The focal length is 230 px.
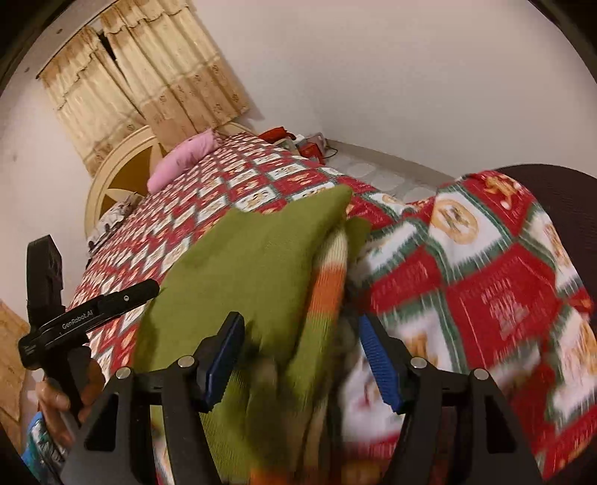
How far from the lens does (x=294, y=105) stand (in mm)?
1893

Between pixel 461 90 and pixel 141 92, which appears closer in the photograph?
pixel 461 90

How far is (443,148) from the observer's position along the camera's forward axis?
0.954 m

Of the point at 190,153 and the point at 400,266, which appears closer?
the point at 400,266

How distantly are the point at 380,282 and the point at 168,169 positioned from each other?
1587 millimetres

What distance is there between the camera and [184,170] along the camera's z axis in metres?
1.328

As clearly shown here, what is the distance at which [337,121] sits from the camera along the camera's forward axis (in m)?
1.656

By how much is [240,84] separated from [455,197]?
2183 mm

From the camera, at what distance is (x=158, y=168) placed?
1.311 meters

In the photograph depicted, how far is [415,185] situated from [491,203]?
1.330 m

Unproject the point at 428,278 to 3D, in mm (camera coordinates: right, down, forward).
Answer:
(103, 17, 165)

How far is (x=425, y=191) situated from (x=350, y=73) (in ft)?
2.974

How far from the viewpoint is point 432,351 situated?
0.130 meters

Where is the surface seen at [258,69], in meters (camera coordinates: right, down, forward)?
(-0.397, -1.733, 1.589)

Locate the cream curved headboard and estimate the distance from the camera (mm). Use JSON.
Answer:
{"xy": [112, 175], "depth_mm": 1454}

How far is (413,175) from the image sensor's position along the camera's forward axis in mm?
1323

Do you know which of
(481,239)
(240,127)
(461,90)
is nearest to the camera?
(481,239)

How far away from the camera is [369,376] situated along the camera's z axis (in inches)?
5.17
